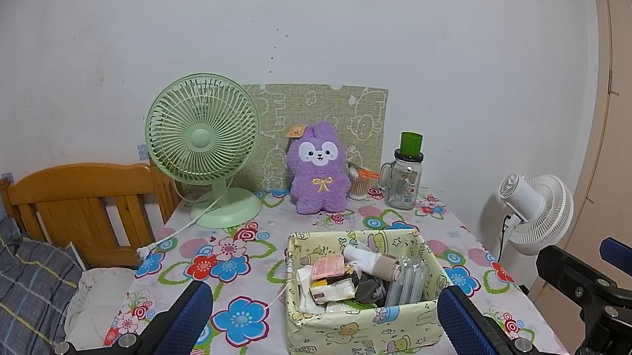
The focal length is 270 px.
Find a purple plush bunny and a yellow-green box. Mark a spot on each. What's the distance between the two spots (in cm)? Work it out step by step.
Purple plush bunny: at (319, 171), depth ~ 60.7 cm
Yellow-green box: at (364, 332), depth ~ 26.6 cm
Difference across the image ~ 21.9 cm
Depth difference = 60.7 - 26.6 = 34.1 cm
Straight-line distance = sqrt(difference across the image**2 + depth difference**2) = sqrt(21.9**2 + 34.1**2) = 40.5 cm
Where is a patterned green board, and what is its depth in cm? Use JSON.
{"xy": [319, 115], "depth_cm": 66.4}
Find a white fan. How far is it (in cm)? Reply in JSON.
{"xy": [536, 213], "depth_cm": 66.9}
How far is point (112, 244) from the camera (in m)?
0.707
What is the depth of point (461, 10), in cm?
55.2
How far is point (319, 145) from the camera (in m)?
0.625
